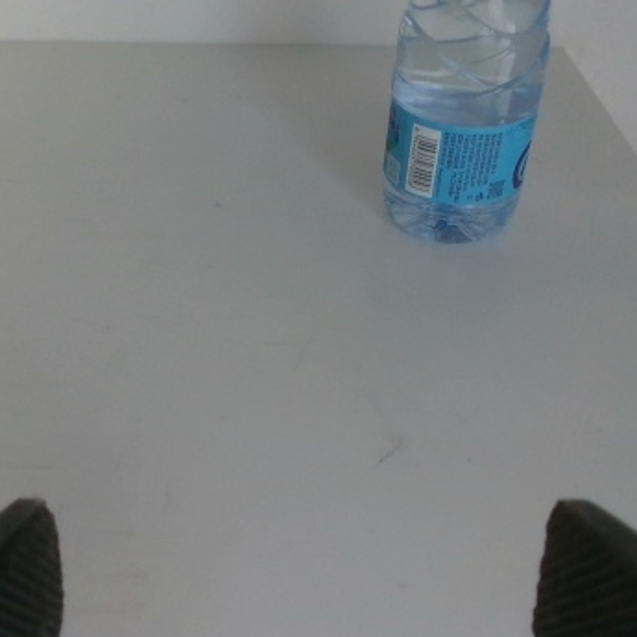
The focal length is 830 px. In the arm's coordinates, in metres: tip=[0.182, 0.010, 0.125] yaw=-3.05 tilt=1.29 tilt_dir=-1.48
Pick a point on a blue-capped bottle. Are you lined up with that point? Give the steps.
Blue-capped bottle: pixel (475, 43)
Going straight down, the gripper lands: below the picture
Error right in the picture ≈ 0.079 m
Error up in the picture ≈ 0.266 m
Picture right, in the arm's axes = (cos(yaw), sin(yaw)) = (cos(-3.05), sin(-3.05)) = (-0.996, -0.091)
Picture up, in the arm's axes = (-sin(yaw), cos(yaw)) = (0.091, -0.996)
Move = error right × picture right + error up × picture up = 0.079 × (-0.996, -0.091) + 0.266 × (0.091, -0.996) = (-0.054, -0.272) m
Target = tip + move = (0.182, 0.010) + (-0.054, -0.272) = (0.128, -0.262) m
Distance to move = √((-0.054)² + (-0.272)²) = 0.277 m
Lined up (within 0.02 m)? 0.277 ≥ 0.02, so no
